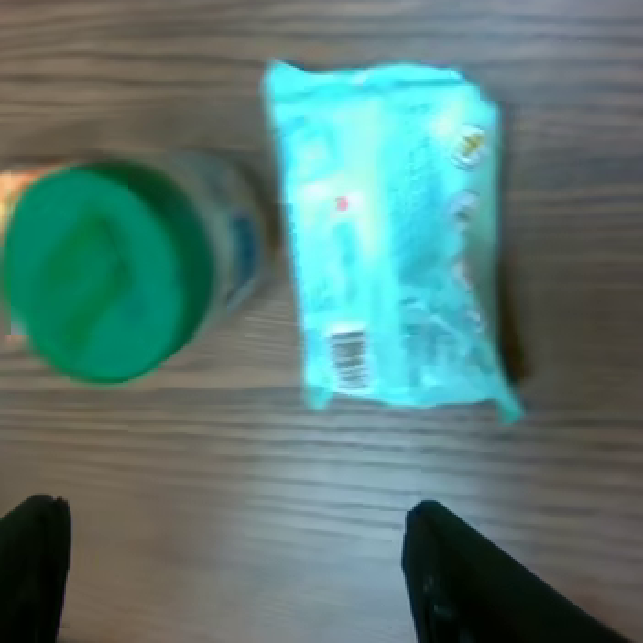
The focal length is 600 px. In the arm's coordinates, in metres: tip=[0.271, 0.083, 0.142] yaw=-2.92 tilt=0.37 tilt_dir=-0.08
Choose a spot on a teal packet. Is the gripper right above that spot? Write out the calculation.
Teal packet: at (394, 240)
Spot straight below the gripper: (366, 308)
Gap right in the picture ≈ 0.007 m
Gap up in the picture ≈ 0.024 m
Picture right, in the arm's axes = (cos(yaw), sin(yaw)) = (cos(-2.92), sin(-2.92)) = (-0.976, -0.220)
Picture up, in the arm's axes = (-sin(yaw), cos(yaw)) = (0.220, -0.976)
Move = gap right × picture right + gap up × picture up = 0.007 × (-0.976, -0.220) + 0.024 × (0.220, -0.976) = (-0.002, -0.025) m
Target = tip + move = (0.271, 0.083) + (-0.002, -0.025) = (0.269, 0.058) m
Distance to move = √((-0.002)² + (-0.025)²) = 0.025 m
Lined up (within 0.02 m)? 0.025 ≥ 0.02, so no
